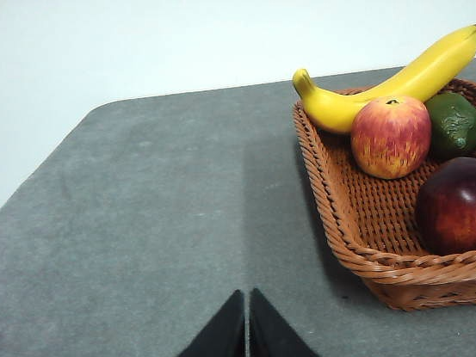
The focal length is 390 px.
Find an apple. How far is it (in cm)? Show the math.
Pixel: (391, 128)
Opposite edges: (390, 96), (390, 178)
Size in pixels = 178 - 96 = 82 px
Physical size: about 7.3 cm
Depth = focal length * physical size / size in pixels = 390 * 7.3 / 82 = 34.7 cm
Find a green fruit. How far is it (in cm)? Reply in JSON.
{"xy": [456, 122], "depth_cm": 35.0}
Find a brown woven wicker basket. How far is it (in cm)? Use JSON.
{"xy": [366, 211], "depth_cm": 33.0}
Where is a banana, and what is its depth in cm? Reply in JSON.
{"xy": [331, 111], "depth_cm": 38.3}
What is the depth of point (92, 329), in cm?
27.1
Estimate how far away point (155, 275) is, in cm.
30.9
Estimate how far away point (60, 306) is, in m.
0.292
